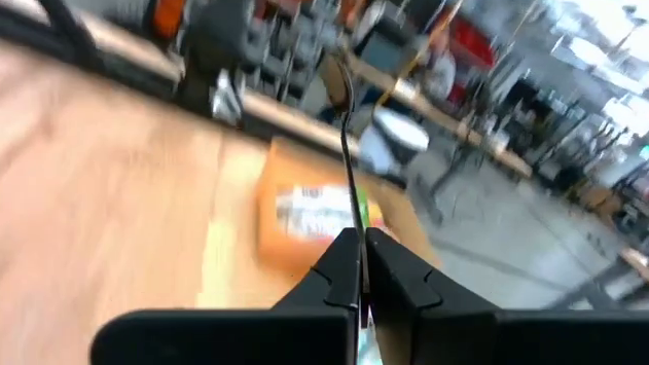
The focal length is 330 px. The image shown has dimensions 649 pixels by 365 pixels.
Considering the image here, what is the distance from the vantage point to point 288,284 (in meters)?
0.382

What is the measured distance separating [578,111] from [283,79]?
4.537 metres

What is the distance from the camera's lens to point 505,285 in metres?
2.673

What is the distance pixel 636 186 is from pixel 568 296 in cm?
352.5

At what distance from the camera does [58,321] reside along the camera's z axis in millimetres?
243

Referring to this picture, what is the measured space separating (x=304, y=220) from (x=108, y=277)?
20.1 cm

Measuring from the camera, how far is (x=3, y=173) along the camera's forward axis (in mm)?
303

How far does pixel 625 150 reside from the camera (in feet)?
14.567

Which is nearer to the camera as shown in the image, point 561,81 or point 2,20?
point 2,20

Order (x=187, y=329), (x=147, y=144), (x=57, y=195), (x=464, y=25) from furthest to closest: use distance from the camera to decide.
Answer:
(x=464, y=25)
(x=147, y=144)
(x=57, y=195)
(x=187, y=329)

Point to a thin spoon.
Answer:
(347, 151)

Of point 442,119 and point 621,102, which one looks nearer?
point 442,119

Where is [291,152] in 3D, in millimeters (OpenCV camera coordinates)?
(-49, -44, 494)

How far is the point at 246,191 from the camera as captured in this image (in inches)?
18.30

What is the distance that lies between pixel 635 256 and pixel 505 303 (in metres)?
0.860

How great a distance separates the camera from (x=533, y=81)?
4.627 m

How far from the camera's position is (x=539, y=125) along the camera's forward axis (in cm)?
478.9

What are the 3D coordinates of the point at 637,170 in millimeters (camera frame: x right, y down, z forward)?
(4257, -169, 4432)
